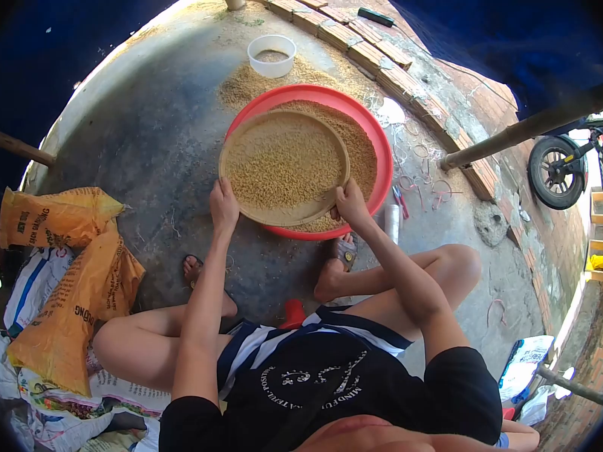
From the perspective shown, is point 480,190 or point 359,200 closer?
point 359,200

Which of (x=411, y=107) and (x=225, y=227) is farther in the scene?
(x=411, y=107)

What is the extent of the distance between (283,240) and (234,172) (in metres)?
0.293

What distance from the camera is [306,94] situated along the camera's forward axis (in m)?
0.641

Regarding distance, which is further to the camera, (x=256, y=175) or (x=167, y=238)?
(x=167, y=238)

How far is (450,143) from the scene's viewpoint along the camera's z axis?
726mm

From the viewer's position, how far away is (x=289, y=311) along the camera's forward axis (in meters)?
0.628

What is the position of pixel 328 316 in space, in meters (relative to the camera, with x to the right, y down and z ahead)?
(0.062, 0.207, 0.501)

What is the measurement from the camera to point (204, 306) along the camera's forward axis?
361mm

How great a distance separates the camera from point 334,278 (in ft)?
1.925

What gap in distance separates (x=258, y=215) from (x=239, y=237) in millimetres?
264

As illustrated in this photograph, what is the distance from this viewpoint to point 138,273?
0.619 m

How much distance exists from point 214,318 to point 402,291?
34.5 centimetres

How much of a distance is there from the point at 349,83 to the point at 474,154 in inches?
21.34

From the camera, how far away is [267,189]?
447 millimetres

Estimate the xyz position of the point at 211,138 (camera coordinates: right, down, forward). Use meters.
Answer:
(-0.304, -0.298, 0.704)

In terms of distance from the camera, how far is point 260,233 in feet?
2.243

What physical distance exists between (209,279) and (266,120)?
366 mm

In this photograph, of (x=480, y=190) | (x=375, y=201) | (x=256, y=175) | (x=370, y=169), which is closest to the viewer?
(x=256, y=175)

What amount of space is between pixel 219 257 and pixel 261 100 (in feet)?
1.504

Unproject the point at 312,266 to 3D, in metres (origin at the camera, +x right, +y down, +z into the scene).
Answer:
(0.033, 0.123, 0.691)

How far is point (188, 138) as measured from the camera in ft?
2.297

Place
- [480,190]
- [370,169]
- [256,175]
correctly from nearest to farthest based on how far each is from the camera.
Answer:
[256,175] < [370,169] < [480,190]
